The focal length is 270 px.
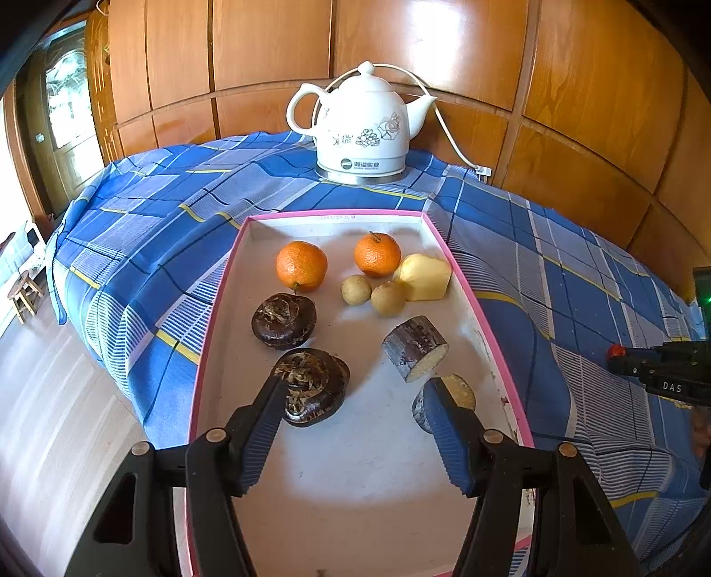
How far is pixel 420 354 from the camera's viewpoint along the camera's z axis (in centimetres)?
15.4

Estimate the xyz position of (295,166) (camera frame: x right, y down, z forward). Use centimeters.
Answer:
(-10.2, -25.2, 42.6)

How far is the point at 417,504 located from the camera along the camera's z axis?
0.12 metres

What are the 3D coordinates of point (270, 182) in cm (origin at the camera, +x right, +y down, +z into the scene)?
(-12.9, -20.0, 38.1)

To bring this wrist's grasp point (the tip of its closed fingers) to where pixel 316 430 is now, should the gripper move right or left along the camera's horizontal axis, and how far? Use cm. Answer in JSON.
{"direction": "left", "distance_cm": 2.2}

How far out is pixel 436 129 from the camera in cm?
44.8

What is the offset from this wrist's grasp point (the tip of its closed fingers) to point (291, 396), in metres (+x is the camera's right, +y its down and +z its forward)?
(-0.034, 0.014, 0.013)

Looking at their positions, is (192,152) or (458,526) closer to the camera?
(458,526)

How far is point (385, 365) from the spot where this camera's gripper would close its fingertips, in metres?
0.06

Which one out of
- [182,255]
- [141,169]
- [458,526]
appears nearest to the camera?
[458,526]

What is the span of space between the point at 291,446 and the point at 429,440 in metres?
0.08

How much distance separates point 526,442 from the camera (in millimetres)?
122

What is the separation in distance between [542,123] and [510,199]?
0.611ft

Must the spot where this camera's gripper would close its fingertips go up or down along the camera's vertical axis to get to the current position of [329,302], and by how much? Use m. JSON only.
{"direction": "up", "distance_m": 0.041}

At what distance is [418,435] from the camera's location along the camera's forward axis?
15.3 centimetres

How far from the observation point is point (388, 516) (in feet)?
0.39

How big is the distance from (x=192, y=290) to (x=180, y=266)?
3.1 centimetres

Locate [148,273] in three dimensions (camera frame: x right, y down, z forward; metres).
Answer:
(-0.231, -0.041, 0.243)

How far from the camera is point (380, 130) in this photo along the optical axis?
1.064 ft

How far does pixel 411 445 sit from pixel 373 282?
0.14 m

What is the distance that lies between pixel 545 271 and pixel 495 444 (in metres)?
0.31

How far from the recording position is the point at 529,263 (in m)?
0.29

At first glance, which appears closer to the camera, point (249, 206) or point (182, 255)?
point (182, 255)

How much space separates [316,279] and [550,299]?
256mm

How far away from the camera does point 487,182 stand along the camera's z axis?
47.3 centimetres

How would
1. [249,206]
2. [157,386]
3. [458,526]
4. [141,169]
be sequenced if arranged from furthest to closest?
[141,169] → [249,206] → [157,386] → [458,526]

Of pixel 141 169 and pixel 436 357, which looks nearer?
pixel 436 357
